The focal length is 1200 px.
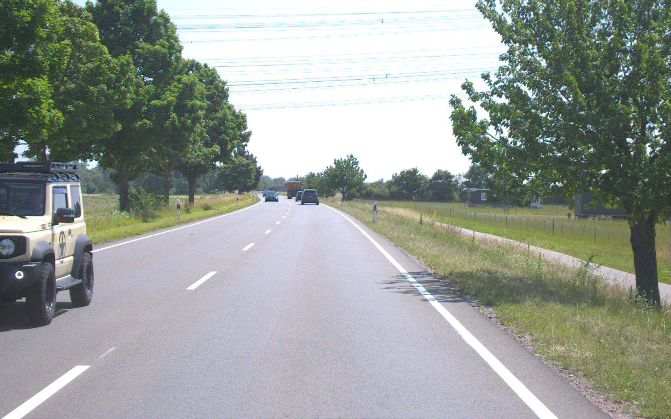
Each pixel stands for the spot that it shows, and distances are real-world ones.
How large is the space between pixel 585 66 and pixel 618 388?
1003 cm

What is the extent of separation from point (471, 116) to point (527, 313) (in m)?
7.65

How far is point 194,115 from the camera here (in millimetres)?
56786

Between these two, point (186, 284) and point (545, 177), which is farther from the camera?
point (545, 177)

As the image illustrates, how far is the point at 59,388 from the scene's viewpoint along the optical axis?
9.10 m

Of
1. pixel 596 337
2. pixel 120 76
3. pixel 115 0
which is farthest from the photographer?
pixel 115 0

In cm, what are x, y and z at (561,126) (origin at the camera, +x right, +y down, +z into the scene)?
(388, -133, 2033)

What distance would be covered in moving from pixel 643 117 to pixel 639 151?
100 centimetres

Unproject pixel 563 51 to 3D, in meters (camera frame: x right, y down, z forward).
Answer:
(3.85, -2.56, 20.06)

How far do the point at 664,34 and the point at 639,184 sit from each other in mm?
2511

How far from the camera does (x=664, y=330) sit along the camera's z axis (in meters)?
14.2

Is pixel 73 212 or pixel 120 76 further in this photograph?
pixel 120 76

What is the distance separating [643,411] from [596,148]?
14713 millimetres

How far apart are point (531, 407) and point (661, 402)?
1.06 m

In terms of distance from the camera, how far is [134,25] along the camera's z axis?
190ft

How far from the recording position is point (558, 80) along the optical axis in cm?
1968

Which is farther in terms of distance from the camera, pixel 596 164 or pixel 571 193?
pixel 571 193

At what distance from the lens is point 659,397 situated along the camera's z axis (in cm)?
891

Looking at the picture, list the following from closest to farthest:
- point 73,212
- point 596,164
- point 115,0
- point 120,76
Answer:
point 73,212 → point 596,164 → point 120,76 → point 115,0

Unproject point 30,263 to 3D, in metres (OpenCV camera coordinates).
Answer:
(-3.57, 0.69, 14.12)

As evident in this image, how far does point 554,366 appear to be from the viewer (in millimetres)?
10624

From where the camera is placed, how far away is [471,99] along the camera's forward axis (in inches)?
883

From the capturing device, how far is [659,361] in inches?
439
